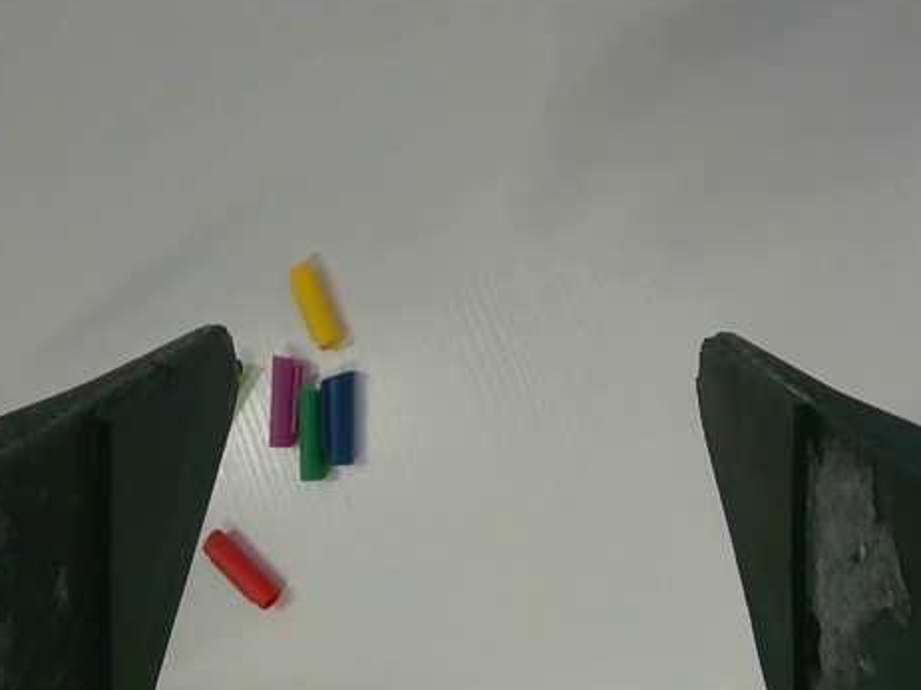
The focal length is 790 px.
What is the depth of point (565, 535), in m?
0.32
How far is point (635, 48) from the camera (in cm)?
35.0
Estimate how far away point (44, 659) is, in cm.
8.7
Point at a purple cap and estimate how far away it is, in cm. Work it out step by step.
Position in the image: (289, 370)
Endpoints: (284, 446), (288, 359)
Apparent size = sqrt((288 - 284)^2 + (446 - 359)^2) = 87 px
Physical size ≈ 3.9 cm
Distance from the camera = focal length * physical size / apparent size = 790 * 3.9 / 87 = 35.4 cm
